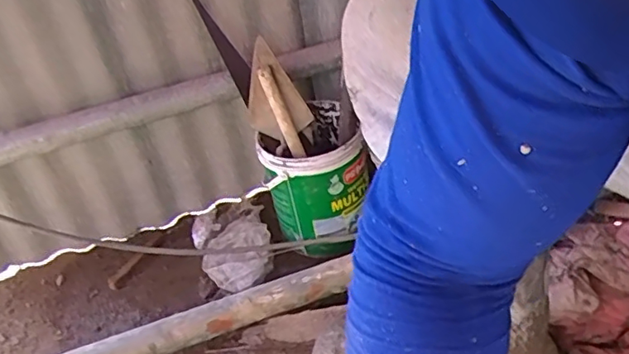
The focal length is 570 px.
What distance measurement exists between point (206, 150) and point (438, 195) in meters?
0.71

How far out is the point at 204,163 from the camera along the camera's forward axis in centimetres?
98.4

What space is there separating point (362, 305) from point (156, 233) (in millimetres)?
720

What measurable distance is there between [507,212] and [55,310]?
0.81 metres

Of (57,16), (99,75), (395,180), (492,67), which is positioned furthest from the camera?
(99,75)

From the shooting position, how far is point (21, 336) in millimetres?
843

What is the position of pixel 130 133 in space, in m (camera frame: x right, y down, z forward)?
(-0.277, -0.065, 0.849)

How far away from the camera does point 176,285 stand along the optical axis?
90.7 cm

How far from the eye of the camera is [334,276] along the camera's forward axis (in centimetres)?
81.2

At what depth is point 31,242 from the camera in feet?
3.07

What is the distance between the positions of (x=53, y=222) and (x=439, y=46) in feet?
2.68

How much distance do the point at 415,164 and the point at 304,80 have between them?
678 mm

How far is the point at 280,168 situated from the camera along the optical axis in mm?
832

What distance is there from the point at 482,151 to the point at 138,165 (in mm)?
739

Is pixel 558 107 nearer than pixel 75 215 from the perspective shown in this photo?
Yes

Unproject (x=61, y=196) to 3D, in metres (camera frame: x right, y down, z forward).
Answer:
(-0.394, 0.030, 0.881)

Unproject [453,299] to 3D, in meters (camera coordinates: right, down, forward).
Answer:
(0.087, 0.077, 0.356)

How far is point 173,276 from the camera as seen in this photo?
36.13 inches

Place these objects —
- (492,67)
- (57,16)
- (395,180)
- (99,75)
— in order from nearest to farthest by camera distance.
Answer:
(492,67), (395,180), (57,16), (99,75)

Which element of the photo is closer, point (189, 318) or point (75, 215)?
point (189, 318)

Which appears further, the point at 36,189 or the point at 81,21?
the point at 36,189

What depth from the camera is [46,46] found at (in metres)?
0.73

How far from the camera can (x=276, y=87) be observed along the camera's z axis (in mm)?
819
